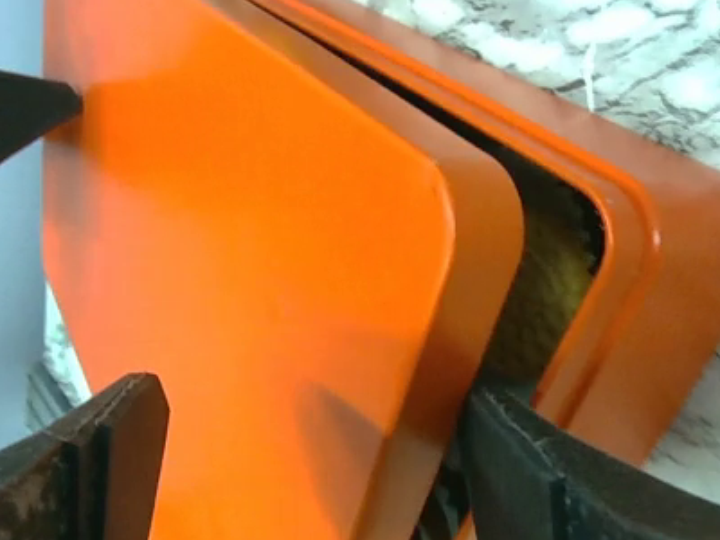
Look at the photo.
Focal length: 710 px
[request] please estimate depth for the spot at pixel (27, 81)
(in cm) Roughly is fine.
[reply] 30 cm
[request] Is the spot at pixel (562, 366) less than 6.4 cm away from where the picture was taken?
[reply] no
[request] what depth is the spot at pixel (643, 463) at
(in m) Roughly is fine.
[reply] 0.18 m
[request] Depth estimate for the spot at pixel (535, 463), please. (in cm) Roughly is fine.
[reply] 10 cm
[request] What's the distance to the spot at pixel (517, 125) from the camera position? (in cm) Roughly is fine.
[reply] 15 cm
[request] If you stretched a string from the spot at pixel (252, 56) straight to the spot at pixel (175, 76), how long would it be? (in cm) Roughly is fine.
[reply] 5 cm
